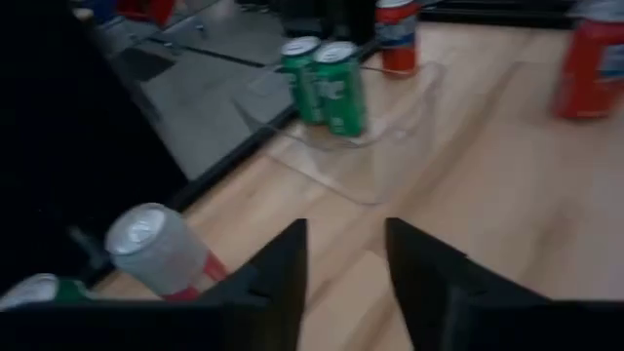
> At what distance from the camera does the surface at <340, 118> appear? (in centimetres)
44.7 centimetres.
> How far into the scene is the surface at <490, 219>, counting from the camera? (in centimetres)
34.2 centimetres.
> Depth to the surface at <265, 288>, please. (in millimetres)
62 millimetres.
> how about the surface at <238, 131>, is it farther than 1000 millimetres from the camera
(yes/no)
Yes.
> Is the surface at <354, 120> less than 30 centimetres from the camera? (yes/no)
No.
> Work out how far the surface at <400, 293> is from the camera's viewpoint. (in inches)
3.6 inches.
